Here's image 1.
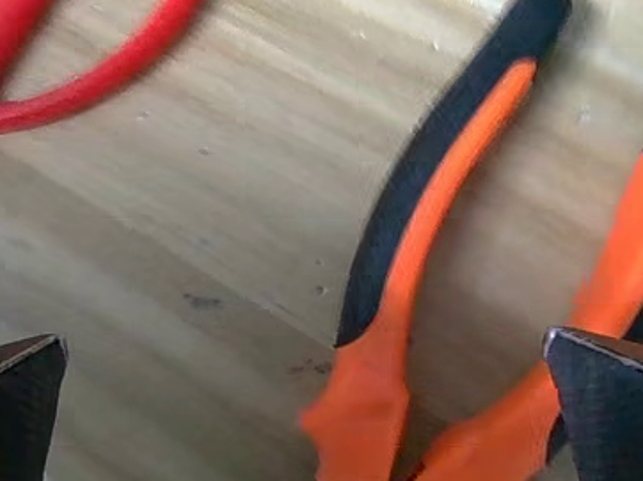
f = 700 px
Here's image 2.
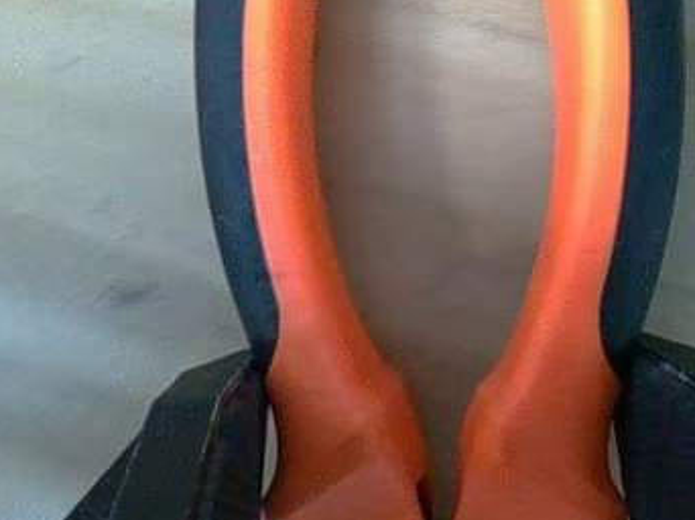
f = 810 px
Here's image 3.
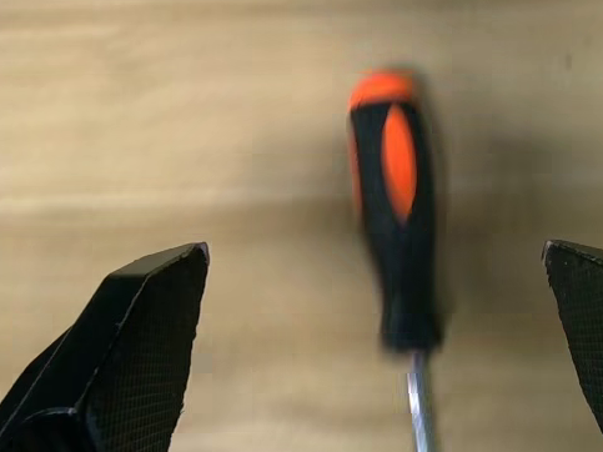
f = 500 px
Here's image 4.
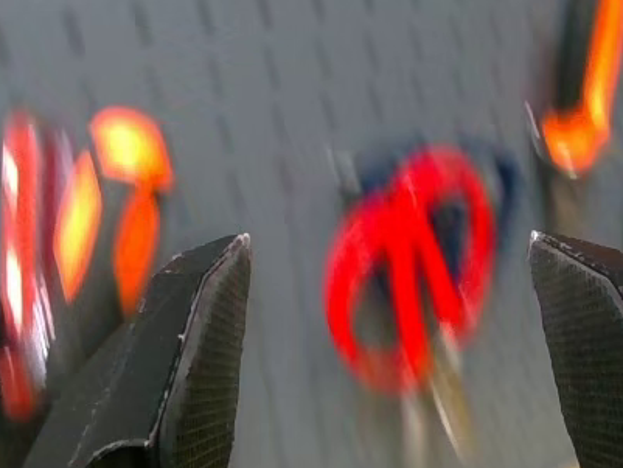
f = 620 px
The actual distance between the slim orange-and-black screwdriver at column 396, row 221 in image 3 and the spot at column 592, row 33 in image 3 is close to 110 millimetres.
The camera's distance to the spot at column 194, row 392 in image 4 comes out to 72 millimetres.
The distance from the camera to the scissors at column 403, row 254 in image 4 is 317 millimetres.
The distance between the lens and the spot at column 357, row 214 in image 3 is 165 millimetres.
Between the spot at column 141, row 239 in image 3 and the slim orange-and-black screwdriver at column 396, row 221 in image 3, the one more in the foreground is the slim orange-and-black screwdriver at column 396, row 221 in image 3.
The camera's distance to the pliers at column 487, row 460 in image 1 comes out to 125 millimetres.
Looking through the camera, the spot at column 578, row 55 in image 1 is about 152 millimetres away.
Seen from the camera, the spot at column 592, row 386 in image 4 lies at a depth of 83 millimetres.
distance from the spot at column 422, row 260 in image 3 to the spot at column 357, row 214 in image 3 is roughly 29 millimetres
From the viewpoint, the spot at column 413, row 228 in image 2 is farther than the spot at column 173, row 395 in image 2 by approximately 21 millimetres.
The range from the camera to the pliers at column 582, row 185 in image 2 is 83 millimetres.
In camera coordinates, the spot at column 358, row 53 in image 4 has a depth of 292 millimetres.
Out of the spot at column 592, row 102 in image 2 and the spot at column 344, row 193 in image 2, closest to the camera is the spot at column 592, row 102 in image 2.
